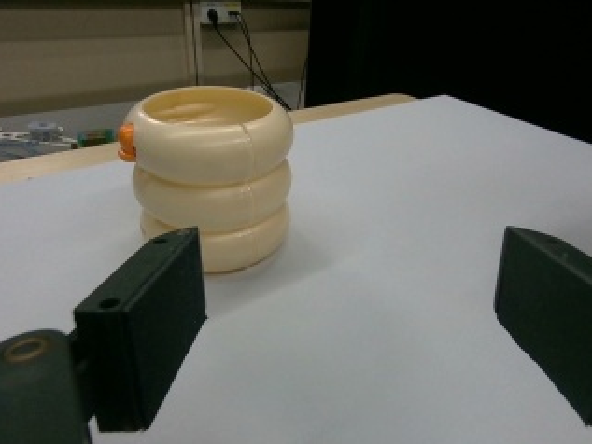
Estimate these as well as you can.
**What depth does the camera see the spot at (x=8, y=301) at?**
9.6 inches

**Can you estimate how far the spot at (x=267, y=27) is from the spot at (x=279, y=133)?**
67.7 inches

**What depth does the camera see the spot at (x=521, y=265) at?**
3.5 inches

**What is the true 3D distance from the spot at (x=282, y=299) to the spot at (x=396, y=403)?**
3.6 inches

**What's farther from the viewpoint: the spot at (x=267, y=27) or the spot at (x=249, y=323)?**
the spot at (x=267, y=27)

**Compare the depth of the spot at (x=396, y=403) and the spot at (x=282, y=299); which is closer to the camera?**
the spot at (x=396, y=403)

